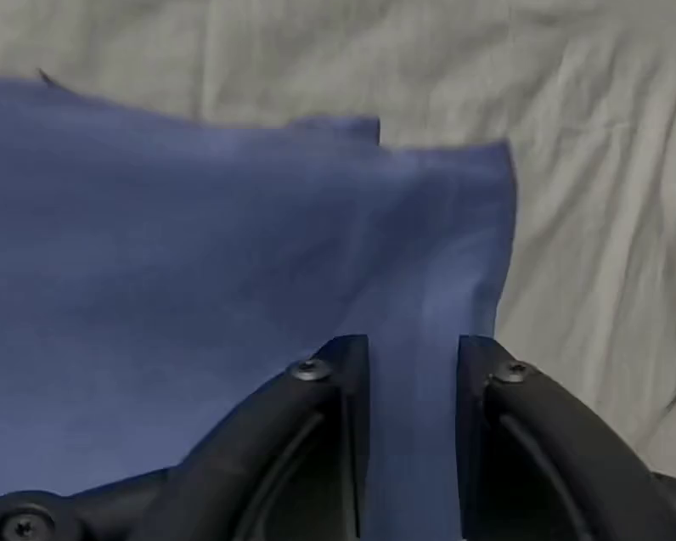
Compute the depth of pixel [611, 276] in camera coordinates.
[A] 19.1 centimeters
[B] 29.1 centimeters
B
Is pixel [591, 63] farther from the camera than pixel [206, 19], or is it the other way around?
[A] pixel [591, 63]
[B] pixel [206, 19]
A
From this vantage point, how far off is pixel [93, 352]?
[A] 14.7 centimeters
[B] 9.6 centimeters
A
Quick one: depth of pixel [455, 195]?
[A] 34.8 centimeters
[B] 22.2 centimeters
B
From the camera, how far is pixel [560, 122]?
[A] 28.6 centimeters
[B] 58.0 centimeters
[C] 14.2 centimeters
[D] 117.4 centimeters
A
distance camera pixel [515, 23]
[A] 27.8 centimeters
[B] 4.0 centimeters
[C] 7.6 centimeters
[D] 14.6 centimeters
A
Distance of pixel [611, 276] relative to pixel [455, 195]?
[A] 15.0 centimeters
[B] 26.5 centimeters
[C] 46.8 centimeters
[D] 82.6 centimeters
A
